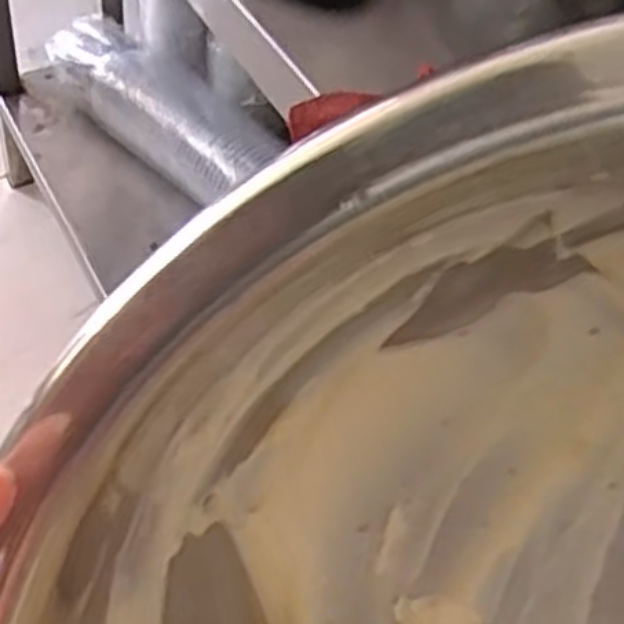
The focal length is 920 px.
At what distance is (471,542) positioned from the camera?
0.23 metres

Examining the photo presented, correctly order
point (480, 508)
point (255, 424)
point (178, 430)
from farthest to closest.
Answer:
1. point (480, 508)
2. point (255, 424)
3. point (178, 430)

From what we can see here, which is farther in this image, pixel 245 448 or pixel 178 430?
pixel 245 448

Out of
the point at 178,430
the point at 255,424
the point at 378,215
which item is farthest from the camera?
the point at 255,424

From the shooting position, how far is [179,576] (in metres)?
0.23

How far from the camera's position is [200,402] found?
16.6 cm

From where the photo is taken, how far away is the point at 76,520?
0.14m

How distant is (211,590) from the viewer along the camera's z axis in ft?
0.75

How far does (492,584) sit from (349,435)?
1.85 inches

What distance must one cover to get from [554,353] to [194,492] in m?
0.09

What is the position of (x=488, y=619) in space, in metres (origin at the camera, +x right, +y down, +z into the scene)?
(0.040, 0.071, 0.228)

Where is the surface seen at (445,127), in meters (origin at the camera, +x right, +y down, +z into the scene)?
(0.017, -0.023, 0.118)

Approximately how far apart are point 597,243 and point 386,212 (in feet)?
0.30

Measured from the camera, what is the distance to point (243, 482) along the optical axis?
0.21m

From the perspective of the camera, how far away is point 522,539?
22.3cm

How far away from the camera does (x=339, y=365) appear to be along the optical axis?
0.21 m

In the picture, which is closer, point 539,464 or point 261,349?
point 261,349

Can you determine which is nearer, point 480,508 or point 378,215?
point 378,215

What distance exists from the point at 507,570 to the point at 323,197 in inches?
5.29

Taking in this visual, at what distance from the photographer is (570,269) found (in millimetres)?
210

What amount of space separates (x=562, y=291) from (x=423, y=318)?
0.03 meters

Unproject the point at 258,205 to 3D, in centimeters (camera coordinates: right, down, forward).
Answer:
(-0.7, -1.4, 12.2)

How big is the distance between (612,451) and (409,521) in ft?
0.16
